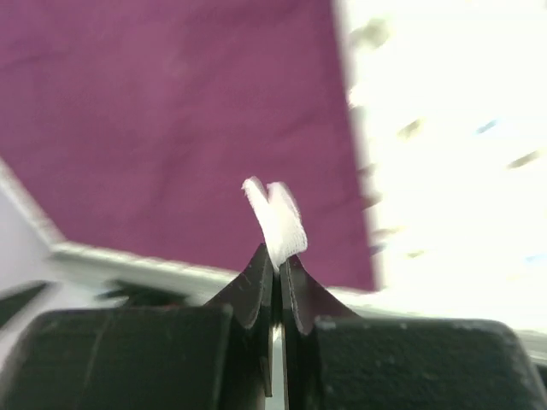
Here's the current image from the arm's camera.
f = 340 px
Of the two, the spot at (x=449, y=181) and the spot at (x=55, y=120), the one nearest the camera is the spot at (x=449, y=181).
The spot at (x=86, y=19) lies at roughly 295 millimetres from the camera.
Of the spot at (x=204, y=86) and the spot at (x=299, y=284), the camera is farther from the spot at (x=204, y=86).
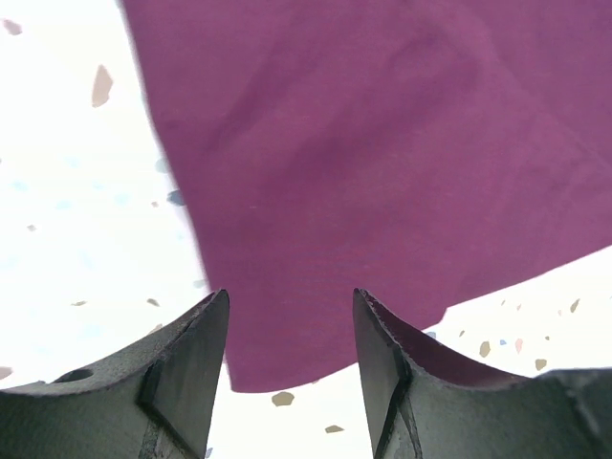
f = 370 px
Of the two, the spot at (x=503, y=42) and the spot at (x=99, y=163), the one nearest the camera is the spot at (x=99, y=163).
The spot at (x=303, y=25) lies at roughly 237 millimetres from the camera.
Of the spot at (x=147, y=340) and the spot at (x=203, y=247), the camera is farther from the spot at (x=203, y=247).
